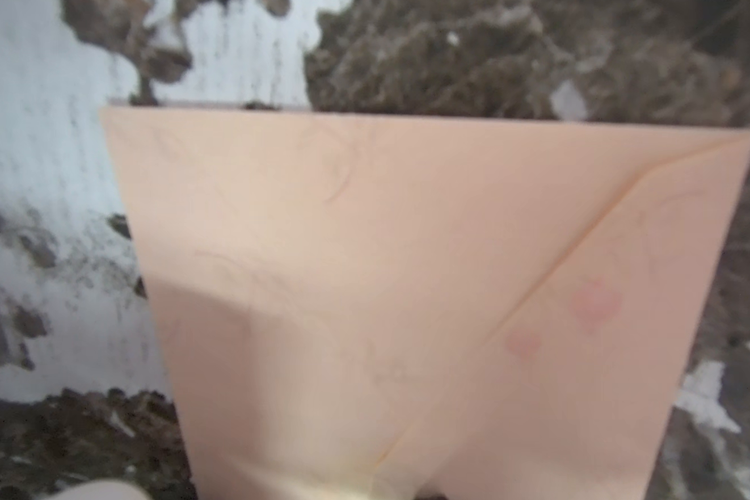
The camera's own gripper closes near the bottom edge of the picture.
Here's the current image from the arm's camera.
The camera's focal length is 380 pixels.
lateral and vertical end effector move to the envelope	0 cm to the right, 5 cm up
